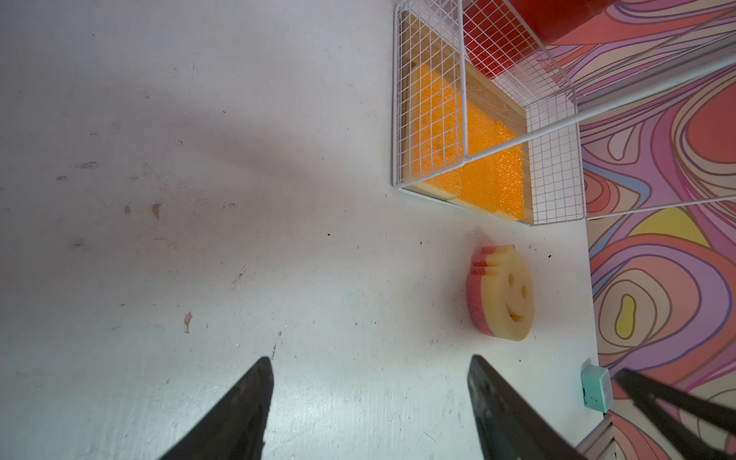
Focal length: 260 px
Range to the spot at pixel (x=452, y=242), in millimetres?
312 millimetres.
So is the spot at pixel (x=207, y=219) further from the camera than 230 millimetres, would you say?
No.
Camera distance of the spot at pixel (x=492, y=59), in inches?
14.8 inches.
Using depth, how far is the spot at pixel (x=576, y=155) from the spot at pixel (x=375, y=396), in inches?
28.5 inches.
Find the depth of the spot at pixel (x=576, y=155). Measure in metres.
0.640 metres.
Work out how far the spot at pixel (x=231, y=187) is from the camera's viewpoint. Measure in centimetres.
17.4 centimetres.
